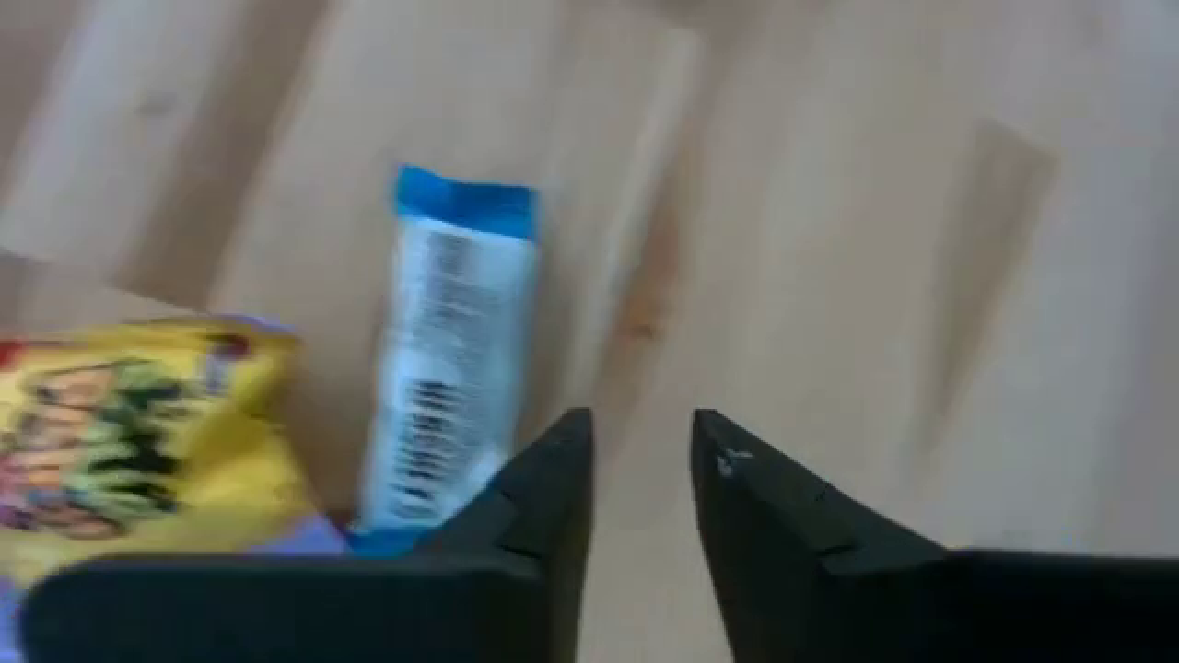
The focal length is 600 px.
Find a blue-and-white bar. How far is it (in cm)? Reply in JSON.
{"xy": [452, 350], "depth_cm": 13.2}
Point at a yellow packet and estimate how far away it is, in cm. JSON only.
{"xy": [128, 442], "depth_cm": 10.8}
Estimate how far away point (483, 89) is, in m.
0.149
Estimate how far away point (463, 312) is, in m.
0.133
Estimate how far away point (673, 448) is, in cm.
16.0
